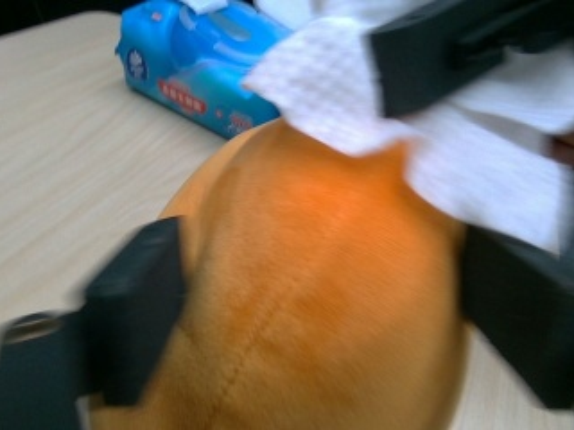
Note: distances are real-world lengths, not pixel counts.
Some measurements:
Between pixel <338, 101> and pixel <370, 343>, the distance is 58 millimeters.
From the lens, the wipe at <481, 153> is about 101 millimeters away.
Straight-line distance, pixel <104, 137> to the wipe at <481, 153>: 293 millimeters.
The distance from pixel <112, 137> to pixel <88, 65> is 157 millimeters.
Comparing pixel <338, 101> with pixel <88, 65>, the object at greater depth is pixel <88, 65>.
